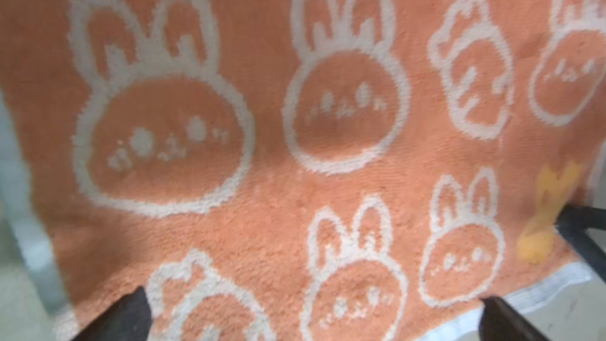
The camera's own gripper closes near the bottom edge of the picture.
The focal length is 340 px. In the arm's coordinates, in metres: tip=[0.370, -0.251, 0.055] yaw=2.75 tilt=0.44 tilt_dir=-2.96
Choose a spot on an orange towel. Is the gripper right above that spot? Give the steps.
Orange towel: at (306, 33)
Spot straight below the gripper: (271, 240)
Offset right in the image ≈ 0.014 m
Offset up in the image ≈ 0.072 m
Image right, in the arm's axes = (cos(yaw), sin(yaw)) = (cos(2.75), sin(2.75)) = (-0.924, 0.382)
Image up, in the arm's axes = (-sin(yaw), cos(yaw)) = (-0.382, -0.924)
Move = offset right × image right + offset up × image up = 0.014 × (-0.924, 0.382) + 0.072 × (-0.382, -0.924) = (-0.040, -0.061) m
Target = tip + move = (0.370, -0.251) + (-0.040, -0.061) = (0.330, -0.312) m
Length of the move = √((-0.040)² + (-0.061)²) = 0.073 m
Lined up (within 0.02 m)? 0.073 ≥ 0.02, so no
